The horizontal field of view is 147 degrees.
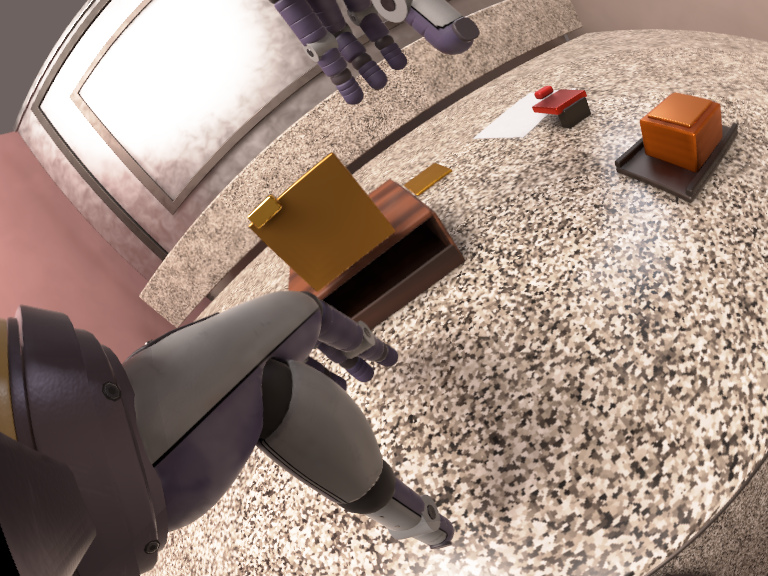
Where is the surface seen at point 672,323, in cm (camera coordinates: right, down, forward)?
(19.4, 2.4, 13.4)

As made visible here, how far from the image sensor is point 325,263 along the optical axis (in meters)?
0.253

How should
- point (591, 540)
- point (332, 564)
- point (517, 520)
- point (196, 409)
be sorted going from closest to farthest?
1. point (196, 409)
2. point (591, 540)
3. point (517, 520)
4. point (332, 564)

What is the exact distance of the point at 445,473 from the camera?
17.5 cm

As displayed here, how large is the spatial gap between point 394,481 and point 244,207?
1.066 m

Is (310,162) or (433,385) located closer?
(433,385)

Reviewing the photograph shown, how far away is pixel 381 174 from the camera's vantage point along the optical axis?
2.240 feet

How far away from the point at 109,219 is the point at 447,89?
1.543 m

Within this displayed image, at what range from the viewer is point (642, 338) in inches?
5.73

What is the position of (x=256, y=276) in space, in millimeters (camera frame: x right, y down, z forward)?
(-346, -31, 763)

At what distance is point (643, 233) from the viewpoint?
18.6cm

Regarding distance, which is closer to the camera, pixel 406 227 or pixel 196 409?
pixel 196 409

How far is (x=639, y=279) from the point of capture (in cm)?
16.9

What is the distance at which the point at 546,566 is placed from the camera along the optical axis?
3.77 inches

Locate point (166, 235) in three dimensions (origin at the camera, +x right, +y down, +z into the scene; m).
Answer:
(-0.966, -0.233, 1.075)

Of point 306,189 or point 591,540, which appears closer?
point 591,540

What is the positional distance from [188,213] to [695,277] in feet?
4.725

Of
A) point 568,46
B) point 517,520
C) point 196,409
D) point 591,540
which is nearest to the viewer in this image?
point 196,409

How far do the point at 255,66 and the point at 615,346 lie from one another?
127.4cm

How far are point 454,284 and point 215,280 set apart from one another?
42.55 inches

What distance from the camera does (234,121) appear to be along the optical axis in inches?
36.60

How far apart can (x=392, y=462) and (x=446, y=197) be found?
0.355 metres

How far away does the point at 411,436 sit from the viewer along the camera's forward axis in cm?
21.1
